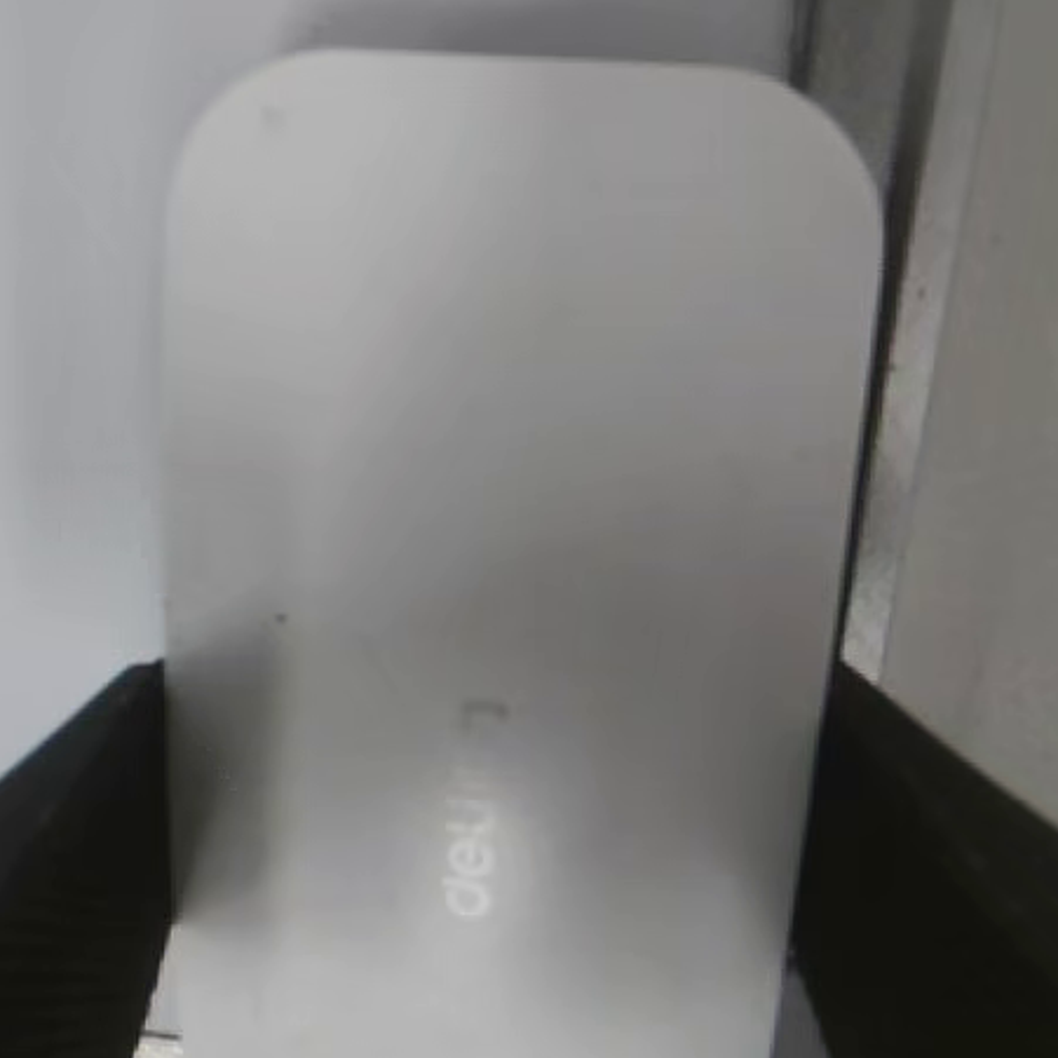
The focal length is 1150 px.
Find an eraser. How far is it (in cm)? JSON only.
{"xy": [498, 608], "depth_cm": 10.0}
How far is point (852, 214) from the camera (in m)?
0.092
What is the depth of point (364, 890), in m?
0.107
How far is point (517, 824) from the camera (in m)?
0.105
